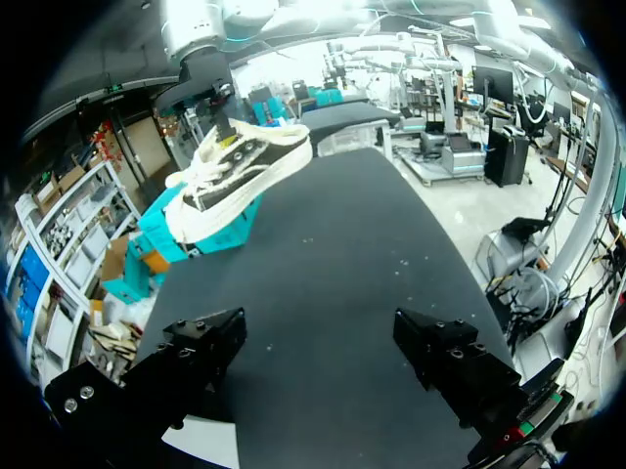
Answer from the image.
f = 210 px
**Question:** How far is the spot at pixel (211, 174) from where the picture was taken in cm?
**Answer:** 21.5 cm

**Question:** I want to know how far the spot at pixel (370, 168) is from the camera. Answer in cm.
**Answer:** 57.9 cm

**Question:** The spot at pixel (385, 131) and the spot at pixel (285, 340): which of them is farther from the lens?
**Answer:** the spot at pixel (385, 131)

